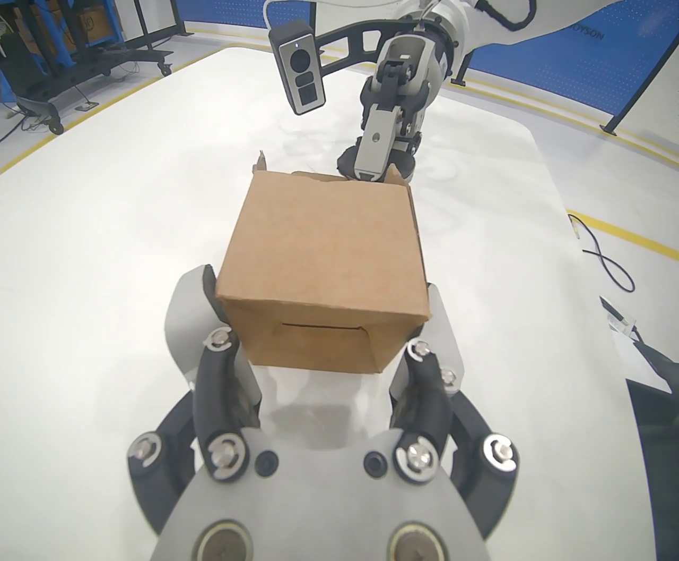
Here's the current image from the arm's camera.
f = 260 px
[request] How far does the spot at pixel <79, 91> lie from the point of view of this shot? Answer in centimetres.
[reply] 164.1 centimetres.
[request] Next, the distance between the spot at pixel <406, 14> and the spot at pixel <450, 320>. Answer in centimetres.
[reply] 26.4 centimetres.
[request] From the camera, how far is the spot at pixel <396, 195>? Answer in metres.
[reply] 0.133 metres.
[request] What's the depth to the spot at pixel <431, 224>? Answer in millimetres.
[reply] 250 millimetres.
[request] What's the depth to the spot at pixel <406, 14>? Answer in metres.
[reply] 0.204 metres.
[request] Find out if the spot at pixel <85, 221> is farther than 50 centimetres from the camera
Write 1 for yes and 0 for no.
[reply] 0
